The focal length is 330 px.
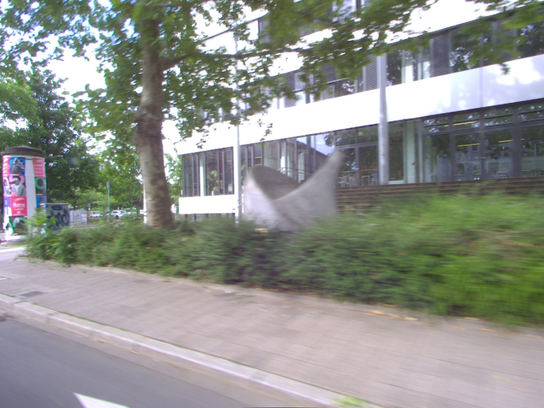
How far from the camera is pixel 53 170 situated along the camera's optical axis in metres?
34.9

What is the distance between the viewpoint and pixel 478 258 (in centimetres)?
378

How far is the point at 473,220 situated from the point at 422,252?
3.29ft

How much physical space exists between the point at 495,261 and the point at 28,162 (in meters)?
17.7

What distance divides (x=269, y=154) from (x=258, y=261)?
677 inches

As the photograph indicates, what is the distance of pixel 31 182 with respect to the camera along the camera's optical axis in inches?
595

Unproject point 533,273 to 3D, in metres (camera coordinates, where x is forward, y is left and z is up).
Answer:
(3.42, -2.76, -0.70)

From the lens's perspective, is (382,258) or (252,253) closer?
(382,258)

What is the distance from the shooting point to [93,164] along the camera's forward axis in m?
35.4

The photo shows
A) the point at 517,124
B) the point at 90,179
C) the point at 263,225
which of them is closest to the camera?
the point at 263,225

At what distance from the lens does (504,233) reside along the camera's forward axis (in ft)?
13.1

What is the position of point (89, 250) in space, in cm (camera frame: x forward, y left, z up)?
(841, 453, -112)

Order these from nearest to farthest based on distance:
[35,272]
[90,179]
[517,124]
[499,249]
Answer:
[499,249] → [35,272] → [517,124] → [90,179]

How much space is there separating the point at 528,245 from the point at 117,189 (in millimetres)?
43264

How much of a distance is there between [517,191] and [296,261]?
8856mm

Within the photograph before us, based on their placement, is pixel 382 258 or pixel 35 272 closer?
pixel 382 258

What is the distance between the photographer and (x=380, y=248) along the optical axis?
423 centimetres

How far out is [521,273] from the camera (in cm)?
349

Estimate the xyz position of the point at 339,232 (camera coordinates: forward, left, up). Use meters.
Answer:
(4.55, -0.93, -0.37)

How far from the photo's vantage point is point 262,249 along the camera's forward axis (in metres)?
5.24

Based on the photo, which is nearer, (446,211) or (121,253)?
(446,211)

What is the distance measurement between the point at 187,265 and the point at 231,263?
3.39 feet

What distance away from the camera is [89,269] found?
802cm
